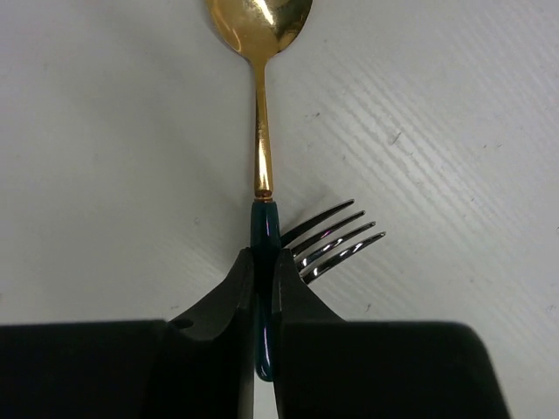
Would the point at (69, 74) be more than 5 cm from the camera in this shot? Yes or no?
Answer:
Yes.
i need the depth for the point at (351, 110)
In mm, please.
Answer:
Estimated at 139 mm.
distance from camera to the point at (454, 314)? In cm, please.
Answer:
Around 16.7 cm.
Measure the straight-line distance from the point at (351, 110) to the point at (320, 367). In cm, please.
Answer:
Just about 12.4 cm.
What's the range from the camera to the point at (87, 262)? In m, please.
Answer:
That's 0.157 m.
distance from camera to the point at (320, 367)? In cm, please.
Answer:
3.1 cm.
